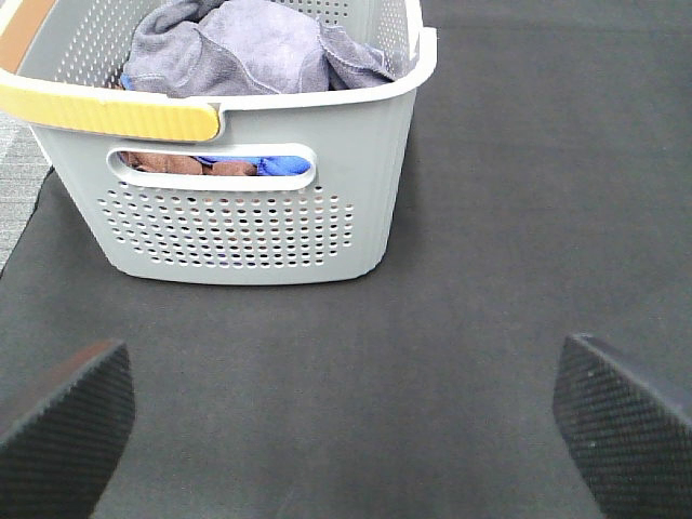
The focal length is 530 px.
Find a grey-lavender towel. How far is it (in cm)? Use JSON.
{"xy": [250, 49], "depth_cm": 50.1}
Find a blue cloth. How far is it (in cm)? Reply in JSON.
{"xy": [283, 167], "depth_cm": 42.6}
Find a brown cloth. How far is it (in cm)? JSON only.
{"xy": [177, 164], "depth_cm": 43.3}
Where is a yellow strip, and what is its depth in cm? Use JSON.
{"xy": [108, 108], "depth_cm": 27.7}
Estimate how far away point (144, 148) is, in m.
0.302
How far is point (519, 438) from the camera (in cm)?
36.0
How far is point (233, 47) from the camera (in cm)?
50.3
